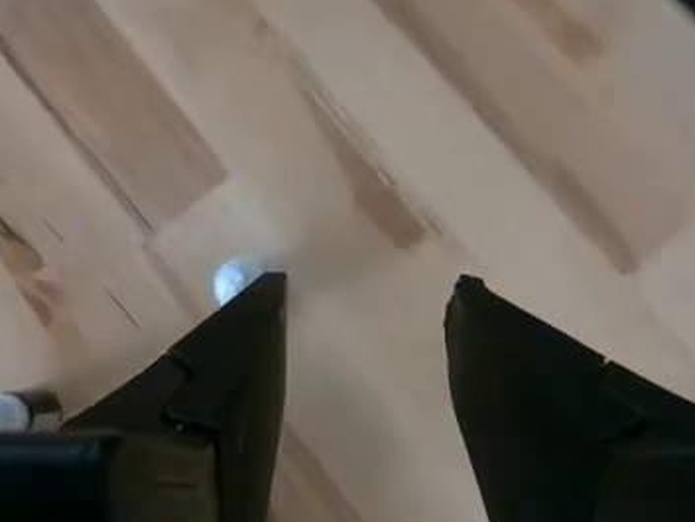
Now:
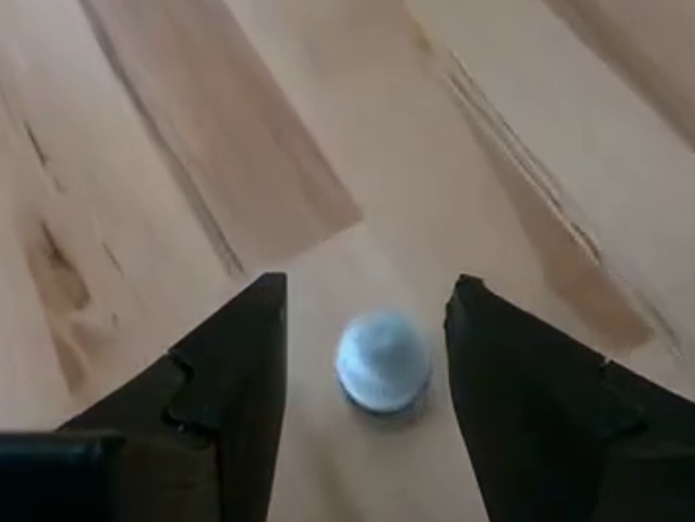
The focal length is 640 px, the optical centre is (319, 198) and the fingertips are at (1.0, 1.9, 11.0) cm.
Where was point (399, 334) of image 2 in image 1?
[263, 261]
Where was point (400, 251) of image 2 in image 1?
[258, 198]
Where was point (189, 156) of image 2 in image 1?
[94, 142]
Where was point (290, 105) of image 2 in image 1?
[165, 92]
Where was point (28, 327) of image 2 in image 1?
[2, 289]
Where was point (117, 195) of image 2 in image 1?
[44, 181]
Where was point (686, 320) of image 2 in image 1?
[449, 222]
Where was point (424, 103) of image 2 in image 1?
[266, 78]
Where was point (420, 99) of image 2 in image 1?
[263, 75]
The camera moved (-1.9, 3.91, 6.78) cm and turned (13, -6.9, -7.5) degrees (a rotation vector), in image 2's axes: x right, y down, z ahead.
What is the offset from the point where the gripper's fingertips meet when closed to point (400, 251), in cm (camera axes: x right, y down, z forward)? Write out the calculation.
Same point in image 1: (258, 198)
Lens distortion: small
Without the rotation = (258, 198) rotated by (-13, 6.9, 7.5) degrees = (326, 342)
Shift in y = 342 − 251 = 91 px
Pixels from centre = 342 − 198 = 144 px
Depth = (focal length × move down − pixels from centre × move ahead) ÷ shift = (640 × 3.91 − 144 × 6.78) ÷ 91 = (2502.4 − 976.32) ÷ 91 = 1526.08 ÷ 91 = 16.8 cm
Right of the camera = (x − centre x) × depth ÷ focal length = (400 − 319) × 16.8 ÷ 640 = 2.1 cm
Down from the camera = (y − centre y) × depth ÷ focal length = (251 − 198) × 16.8 ÷ 640 = 1.4 cm
From the fingertips = (right, down, depth) − fingertips = (2.1, 1.4, 16.8) − (1.0, 1.9, 11.0) = (1.1, -0.5, 5.8) cm
Between the fingers? no
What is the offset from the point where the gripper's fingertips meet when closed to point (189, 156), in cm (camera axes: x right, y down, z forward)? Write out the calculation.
Same point in image 1: (94, 142)
Lens distortion: small
Without the rotation = (94, 142) rotated by (-13, 6.9, 7.5) degrees = (177, 264)
Shift in y = 264 − 156 = 108 px
Pixels from centre = 264 − 198 = 66 px
Depth = (focal length × move down − pixels from centre × move ahead) ÷ shift = (640 × 3.91 − 66 × 6.78) ÷ 108 = (2502.4 − 447.48) ÷ 108 = 2054.92 ÷ 108 = 19.0 cm
Right of the camera = (x − centre x) × depth ÷ focal length = (189 − 319) × 19.0 ÷ 640 = -3.9 cm
Down from the camera = (y − centre y) × depth ÷ focal length = (156 − 198) × 19.0 ÷ 640 = -1.2 cm
From the fingertips = (right, down, depth) − fingertips = (-3.9, -1.2, 19.0) − (1.0, 1.9, 11.0) = (-4.9, -3.1, 8.0) cm
Between the fingers? no
